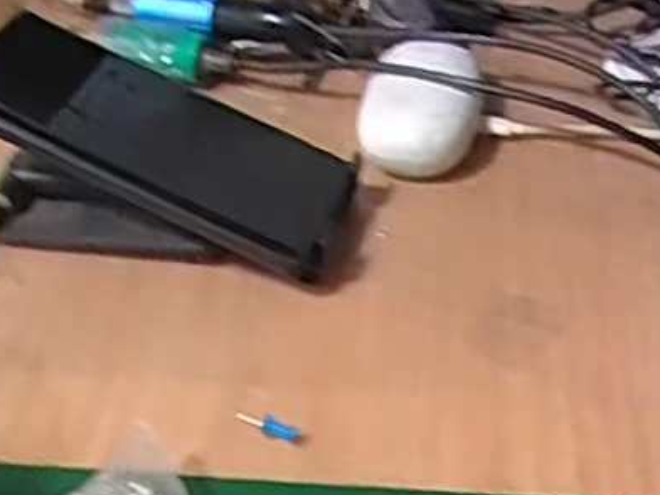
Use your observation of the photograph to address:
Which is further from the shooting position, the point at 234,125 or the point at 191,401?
the point at 234,125

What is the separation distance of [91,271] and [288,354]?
0.105m

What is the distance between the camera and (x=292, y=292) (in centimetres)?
44.8

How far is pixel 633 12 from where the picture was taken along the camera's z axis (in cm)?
59.5

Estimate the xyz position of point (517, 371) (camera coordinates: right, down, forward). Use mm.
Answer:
(71, 47, 405)

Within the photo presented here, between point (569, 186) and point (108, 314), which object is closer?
point (108, 314)

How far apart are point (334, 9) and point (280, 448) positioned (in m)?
0.322

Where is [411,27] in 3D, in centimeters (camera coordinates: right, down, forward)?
(4.3, -11.7, 56.8)

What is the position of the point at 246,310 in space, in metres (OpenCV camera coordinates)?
(-0.034, 0.026, 0.440)

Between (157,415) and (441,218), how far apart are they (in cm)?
15.8

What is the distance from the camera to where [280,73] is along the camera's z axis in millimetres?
575

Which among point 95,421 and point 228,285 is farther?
point 228,285

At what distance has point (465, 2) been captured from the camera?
0.597 metres

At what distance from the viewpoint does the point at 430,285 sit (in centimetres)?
45.0

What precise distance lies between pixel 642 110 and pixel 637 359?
168 mm

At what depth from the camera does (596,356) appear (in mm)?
407

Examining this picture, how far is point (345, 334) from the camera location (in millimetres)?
426

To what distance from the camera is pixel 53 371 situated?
0.424 m

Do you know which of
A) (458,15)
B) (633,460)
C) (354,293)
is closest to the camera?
(633,460)

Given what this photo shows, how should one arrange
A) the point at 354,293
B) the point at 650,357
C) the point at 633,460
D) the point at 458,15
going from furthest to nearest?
the point at 458,15
the point at 354,293
the point at 650,357
the point at 633,460

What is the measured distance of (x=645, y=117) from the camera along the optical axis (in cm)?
52.2

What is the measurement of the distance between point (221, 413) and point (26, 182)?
15.5 centimetres

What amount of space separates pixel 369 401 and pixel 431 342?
0.040 m
